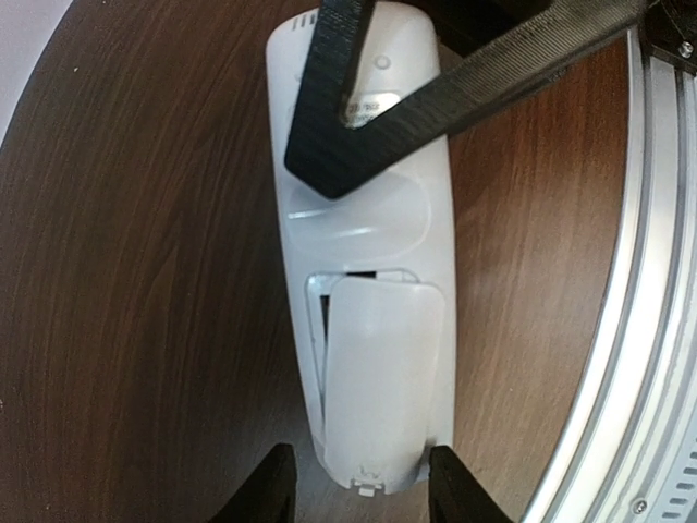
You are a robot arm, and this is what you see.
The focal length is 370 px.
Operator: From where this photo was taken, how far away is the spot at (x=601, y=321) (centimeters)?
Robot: 17.3 cm
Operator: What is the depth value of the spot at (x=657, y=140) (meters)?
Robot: 0.171 m
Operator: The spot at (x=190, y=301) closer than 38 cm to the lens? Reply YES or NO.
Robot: YES
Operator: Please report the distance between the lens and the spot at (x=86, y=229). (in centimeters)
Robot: 25.9 cm
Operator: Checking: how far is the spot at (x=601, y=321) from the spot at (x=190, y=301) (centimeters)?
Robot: 25.5 cm
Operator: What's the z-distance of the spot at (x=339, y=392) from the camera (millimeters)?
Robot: 89 mm
